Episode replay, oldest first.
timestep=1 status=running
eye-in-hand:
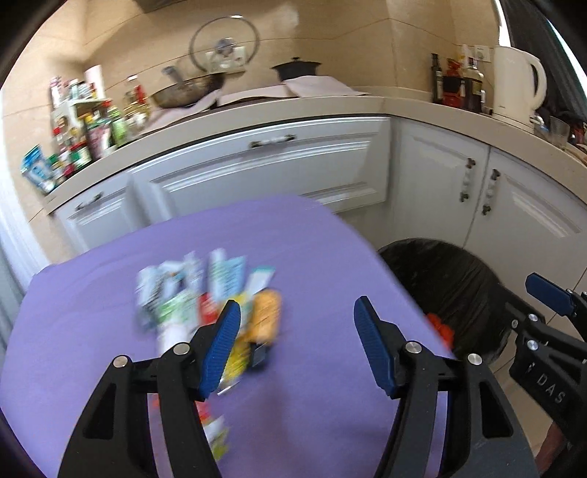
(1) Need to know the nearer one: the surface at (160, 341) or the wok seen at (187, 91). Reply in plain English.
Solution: It looks like the surface at (160, 341) is nearer.
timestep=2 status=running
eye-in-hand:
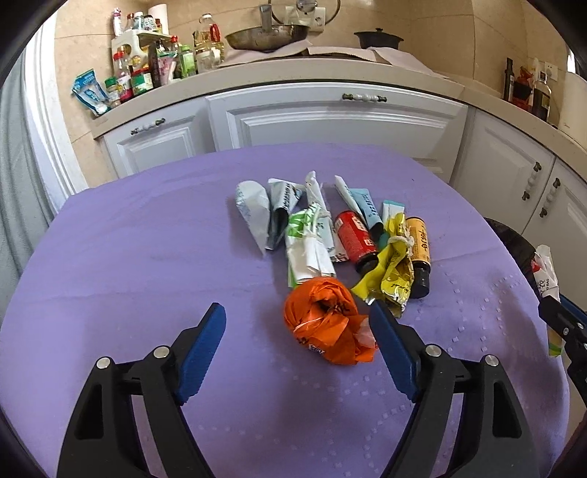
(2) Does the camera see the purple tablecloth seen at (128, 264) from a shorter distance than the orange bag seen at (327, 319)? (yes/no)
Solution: No.
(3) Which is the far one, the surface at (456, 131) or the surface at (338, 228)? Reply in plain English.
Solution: My answer is the surface at (456, 131).
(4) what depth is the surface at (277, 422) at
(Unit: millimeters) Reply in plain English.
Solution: That's 95 millimeters.
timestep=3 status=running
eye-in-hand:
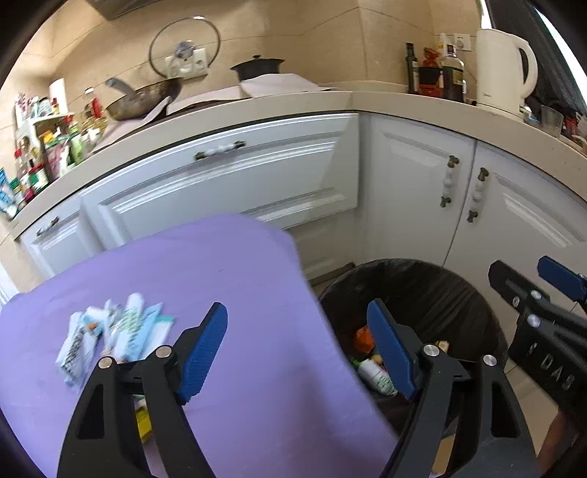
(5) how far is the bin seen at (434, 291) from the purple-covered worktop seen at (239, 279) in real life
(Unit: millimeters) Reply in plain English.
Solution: They're about 296 millimeters apart.
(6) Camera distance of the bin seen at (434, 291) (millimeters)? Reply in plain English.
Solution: The camera is 306 millimeters from the bin seen at (434, 291).
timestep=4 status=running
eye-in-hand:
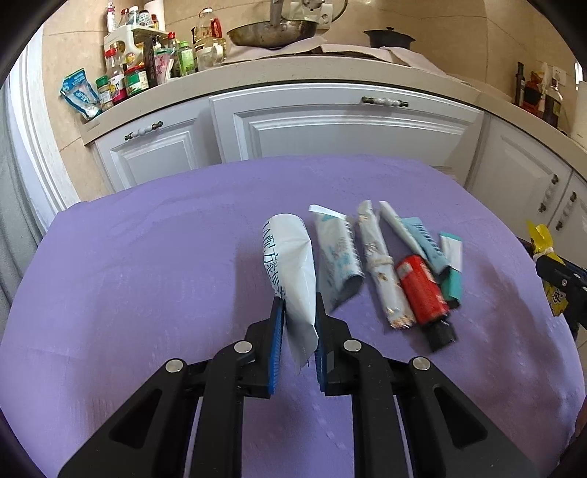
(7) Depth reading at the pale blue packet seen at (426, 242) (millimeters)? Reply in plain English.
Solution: Approximately 165 millimeters.
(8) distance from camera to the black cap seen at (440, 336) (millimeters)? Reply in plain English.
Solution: About 110 millimeters from the camera.
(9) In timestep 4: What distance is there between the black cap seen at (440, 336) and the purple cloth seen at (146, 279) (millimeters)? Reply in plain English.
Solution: 240 millimeters or so.
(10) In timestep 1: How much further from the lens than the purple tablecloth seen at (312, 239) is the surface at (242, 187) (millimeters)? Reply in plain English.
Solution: Around 302 millimeters deeper.
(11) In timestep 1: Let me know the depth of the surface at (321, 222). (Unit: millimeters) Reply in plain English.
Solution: About 329 millimeters.
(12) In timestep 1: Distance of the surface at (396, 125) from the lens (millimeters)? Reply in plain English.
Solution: I'd estimate 617 millimeters.
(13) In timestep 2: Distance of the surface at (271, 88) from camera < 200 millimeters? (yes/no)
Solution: No.
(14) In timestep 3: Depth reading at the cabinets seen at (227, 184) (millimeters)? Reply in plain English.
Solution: Estimated at 527 millimeters.
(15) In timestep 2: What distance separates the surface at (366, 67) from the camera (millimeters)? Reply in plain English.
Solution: The depth is 444 millimeters.
